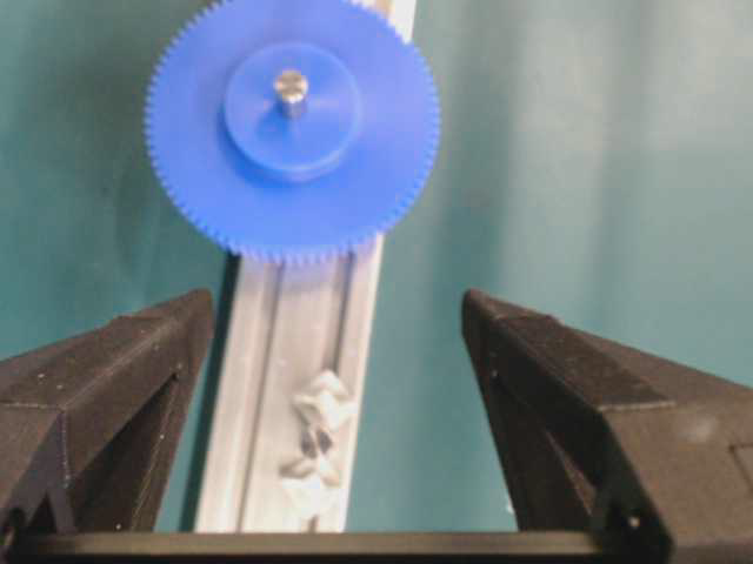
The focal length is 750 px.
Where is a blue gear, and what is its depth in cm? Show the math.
Position in the image: (297, 190)
Endpoints: (146, 131), (438, 131)
Span in pixels = 438 - 146 = 292 px
Real span ≈ 11.6 cm
Depth = focal length · real span / span in pixels = 750 · 11.6 / 292 = 29.8 cm
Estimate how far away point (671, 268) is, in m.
0.35
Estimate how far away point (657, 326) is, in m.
0.34
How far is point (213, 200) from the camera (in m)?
0.29
